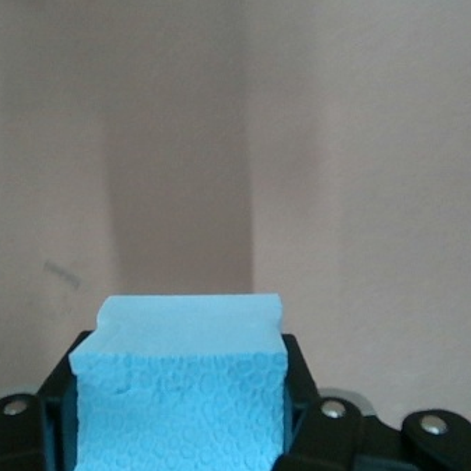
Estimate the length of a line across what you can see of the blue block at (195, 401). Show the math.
Actual size ~ 5.0 cm
Opposite edges: (77, 401), (284, 401)
Apparent size = 284 - 77 = 207 px
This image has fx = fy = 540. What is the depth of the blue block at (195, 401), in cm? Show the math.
Distance = focal length * actual size / apparent size = 540 * 5.0 / 207 = 13.0 cm
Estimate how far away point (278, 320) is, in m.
0.156
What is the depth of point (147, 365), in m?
0.130
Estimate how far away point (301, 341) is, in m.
0.246
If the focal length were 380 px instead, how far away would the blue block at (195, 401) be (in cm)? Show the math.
Distance = focal length * actual size / apparent size = 380 * 5.0 / 207 = 9.2 cm
